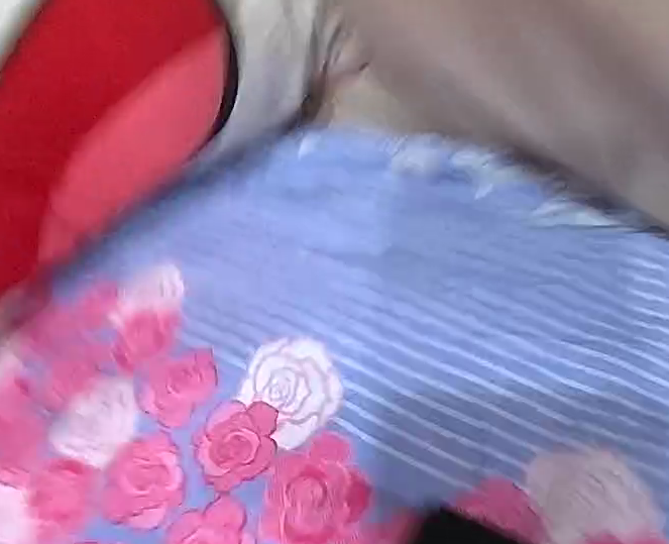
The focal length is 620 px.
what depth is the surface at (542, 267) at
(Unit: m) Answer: About 0.201 m.
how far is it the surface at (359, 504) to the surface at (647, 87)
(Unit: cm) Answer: 14.8 cm
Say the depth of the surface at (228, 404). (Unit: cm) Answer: Its depth is about 19.1 cm.
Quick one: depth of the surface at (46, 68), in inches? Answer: Depth: 7.6 in.
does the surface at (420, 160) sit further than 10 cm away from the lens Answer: yes
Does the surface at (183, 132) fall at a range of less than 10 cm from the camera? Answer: no
